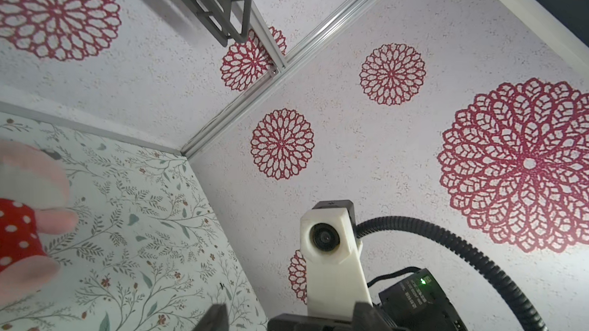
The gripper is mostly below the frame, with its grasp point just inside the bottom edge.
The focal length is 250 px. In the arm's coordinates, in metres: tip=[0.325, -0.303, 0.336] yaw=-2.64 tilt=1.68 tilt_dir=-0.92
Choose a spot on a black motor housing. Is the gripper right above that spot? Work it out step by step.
Black motor housing: at (422, 311)
Where the gripper would land: below the image
Gap right in the image ≈ 0.146 m
Gap up in the image ≈ 0.100 m
Image right, in the arm's axes = (cos(yaw), sin(yaw)) = (cos(-2.64), sin(-2.64)) = (-0.877, -0.481)
Image up, in the arm's axes = (-sin(yaw), cos(yaw)) = (0.481, -0.877)
Move = gap right · image right + gap up · image up = 0.146 · (-0.877, -0.481) + 0.100 · (0.481, -0.877) = (-0.080, -0.158) m
Target = tip + move = (0.325, -0.303) + (-0.080, -0.158) = (0.245, -0.461) m
Distance to move = √((-0.080)² + (-0.158)²) = 0.177 m
Lined up (within 0.02 m)? 0.177 ≥ 0.02, so no
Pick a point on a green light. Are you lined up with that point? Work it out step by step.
Green light: at (422, 281)
Where the gripper would land: below the image
Gap right in the image ≈ 0.139 m
Gap up in the image ≈ 0.119 m
Image right, in the arm's axes = (cos(yaw), sin(yaw)) = (cos(-2.64), sin(-2.64)) = (-0.877, -0.481)
Image up, in the arm's axes = (-sin(yaw), cos(yaw)) = (0.481, -0.877)
Move = gap right · image right + gap up · image up = 0.139 · (-0.877, -0.481) + 0.119 · (0.481, -0.877) = (-0.065, -0.171) m
Target = tip + move = (0.325, -0.303) + (-0.065, -0.171) = (0.260, -0.474) m
Distance to move = √((-0.065)² + (-0.171)²) = 0.183 m
Lined up (within 0.02 m)? 0.183 ≥ 0.02, so no
